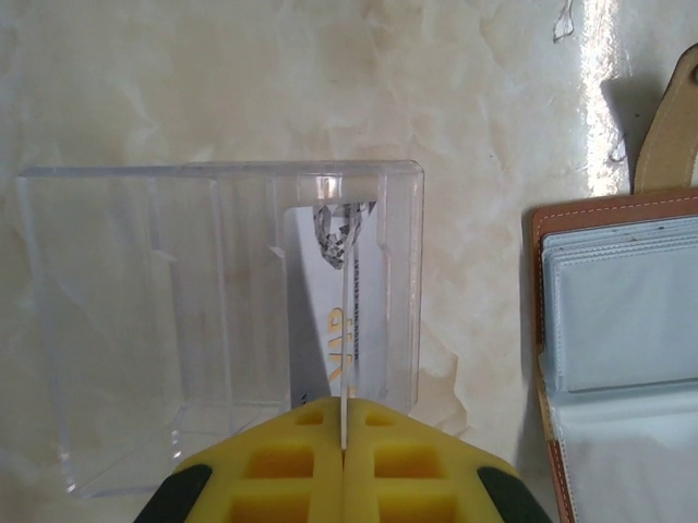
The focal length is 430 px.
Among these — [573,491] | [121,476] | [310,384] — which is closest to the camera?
[310,384]

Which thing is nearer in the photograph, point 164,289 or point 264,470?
point 264,470

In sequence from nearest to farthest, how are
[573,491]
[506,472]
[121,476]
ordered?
[506,472] → [573,491] → [121,476]

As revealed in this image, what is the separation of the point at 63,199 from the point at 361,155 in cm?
12.6

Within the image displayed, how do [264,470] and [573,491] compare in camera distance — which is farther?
[573,491]

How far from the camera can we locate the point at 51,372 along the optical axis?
7.72 inches

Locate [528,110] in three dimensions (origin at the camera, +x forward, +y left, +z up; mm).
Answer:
(164, -72, 60)

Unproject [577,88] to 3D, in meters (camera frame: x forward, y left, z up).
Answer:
(0.162, -0.090, 0.067)

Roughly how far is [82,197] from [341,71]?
0.119 meters

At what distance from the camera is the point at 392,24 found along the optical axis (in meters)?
0.160

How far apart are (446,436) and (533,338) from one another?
0.416 feet

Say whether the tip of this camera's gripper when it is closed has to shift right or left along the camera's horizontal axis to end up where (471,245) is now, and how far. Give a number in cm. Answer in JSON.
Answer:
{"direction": "right", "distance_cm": 5.2}

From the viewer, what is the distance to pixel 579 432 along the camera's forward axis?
17.6 centimetres

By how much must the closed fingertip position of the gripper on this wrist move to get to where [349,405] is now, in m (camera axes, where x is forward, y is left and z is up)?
(-0.008, -0.001, 0.006)

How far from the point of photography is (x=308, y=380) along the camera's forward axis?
147 millimetres

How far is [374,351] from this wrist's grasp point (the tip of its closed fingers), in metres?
0.086

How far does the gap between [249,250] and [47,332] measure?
10.2 centimetres

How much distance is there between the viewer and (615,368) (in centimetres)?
16.8

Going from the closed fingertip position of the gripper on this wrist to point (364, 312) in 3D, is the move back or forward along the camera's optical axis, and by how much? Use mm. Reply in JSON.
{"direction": "forward", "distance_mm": 71}

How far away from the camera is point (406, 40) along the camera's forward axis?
16.1 centimetres

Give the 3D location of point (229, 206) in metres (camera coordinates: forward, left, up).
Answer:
(0.177, 0.046, 0.024)

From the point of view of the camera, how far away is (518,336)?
0.601ft

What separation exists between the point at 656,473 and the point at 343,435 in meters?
0.169

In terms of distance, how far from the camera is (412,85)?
164 millimetres

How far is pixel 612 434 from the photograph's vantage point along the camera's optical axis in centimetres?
17.5

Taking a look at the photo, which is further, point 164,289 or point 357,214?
point 164,289

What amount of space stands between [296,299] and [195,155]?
7.8 cm
